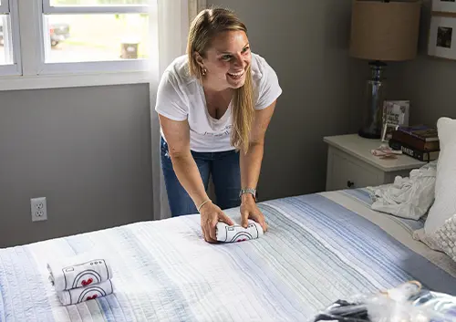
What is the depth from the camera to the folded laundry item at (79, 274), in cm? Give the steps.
Edges: (50, 278), (110, 265)
Actual span across the line of sight ≈ 15.1 cm
Apparent span = √((110 - 50)² + (278 - 265)²) = 61 px
Focal length ≈ 630 px
Depth = focal length × actual span / apparent span = 630 × 15.1 / 61 = 156.0 cm
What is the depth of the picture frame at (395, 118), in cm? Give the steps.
Edges: (389, 100), (387, 141)
Actual span across the line of sight ≈ 18.8 cm
Apparent span = √((389 - 387)² + (141 - 100)²) = 41 px
Depth = focal length × actual span / apparent span = 630 × 18.8 / 41 = 288.9 cm
